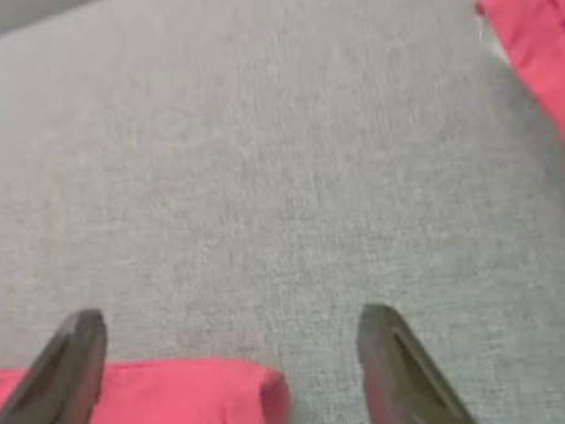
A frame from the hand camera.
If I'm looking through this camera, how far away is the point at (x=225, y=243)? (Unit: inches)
About 8.1 inches

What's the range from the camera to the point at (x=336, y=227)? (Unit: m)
About 0.200 metres

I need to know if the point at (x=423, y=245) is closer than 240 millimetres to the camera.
Yep

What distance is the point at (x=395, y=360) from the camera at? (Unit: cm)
About 9.2 centimetres

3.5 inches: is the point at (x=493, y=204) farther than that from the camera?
Yep

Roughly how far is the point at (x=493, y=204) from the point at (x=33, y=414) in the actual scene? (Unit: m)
About 0.150 metres

